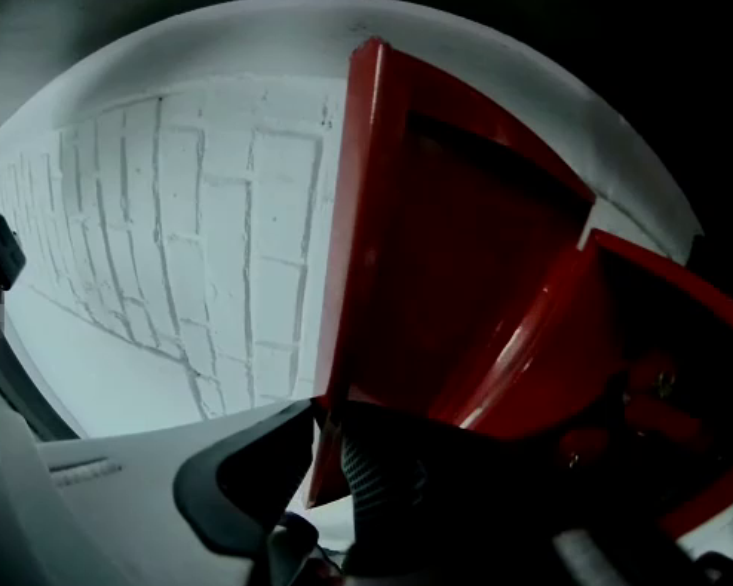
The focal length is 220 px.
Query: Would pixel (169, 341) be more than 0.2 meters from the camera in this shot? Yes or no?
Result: Yes.
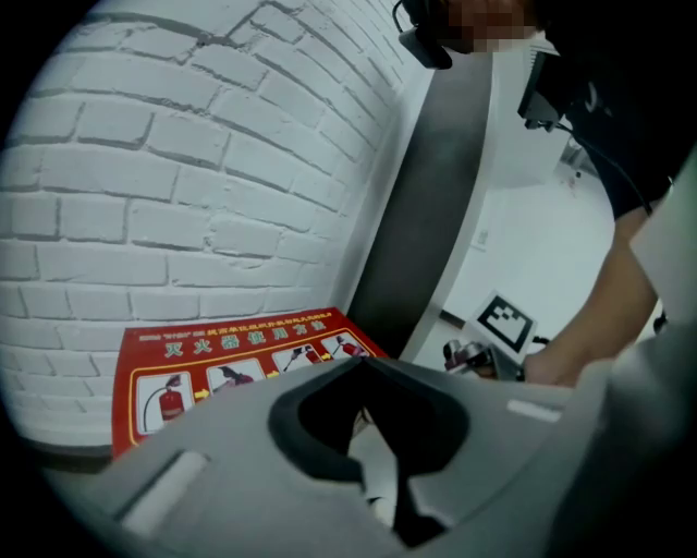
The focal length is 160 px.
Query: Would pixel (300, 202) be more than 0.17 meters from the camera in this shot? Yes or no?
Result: Yes.
